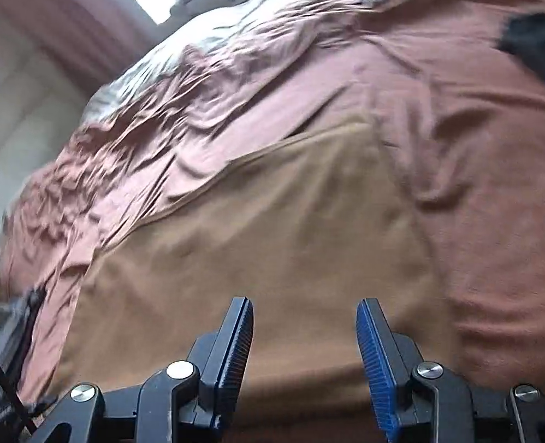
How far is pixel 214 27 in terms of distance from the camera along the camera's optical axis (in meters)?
1.157

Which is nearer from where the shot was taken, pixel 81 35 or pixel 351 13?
pixel 351 13

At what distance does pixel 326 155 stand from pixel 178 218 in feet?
0.739

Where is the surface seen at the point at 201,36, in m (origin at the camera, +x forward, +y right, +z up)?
(1.131, -0.272, 0.674)

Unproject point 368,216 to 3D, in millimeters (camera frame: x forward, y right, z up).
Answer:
(282, 79, 5)

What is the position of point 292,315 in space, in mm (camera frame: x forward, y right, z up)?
(265, 15, -74)

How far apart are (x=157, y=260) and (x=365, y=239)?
27.6 cm

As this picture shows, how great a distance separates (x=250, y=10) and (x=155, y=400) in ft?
4.720

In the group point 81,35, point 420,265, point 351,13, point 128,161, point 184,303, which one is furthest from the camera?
point 81,35

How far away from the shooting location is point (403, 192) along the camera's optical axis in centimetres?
29.0

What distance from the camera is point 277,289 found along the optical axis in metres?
0.290

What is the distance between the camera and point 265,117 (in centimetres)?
54.7

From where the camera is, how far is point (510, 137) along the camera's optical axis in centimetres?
24.8

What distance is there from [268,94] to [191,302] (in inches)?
16.00

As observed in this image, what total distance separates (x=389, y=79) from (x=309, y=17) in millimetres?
378

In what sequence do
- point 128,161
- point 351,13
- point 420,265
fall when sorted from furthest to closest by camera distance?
1. point 128,161
2. point 351,13
3. point 420,265

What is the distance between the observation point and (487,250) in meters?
0.215

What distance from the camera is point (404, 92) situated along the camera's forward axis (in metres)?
0.369

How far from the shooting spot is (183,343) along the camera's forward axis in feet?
1.063

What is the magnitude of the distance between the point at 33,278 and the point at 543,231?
1211 millimetres

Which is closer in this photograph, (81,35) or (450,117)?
(450,117)

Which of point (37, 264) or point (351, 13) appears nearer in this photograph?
point (351, 13)

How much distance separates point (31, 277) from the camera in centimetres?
90.9
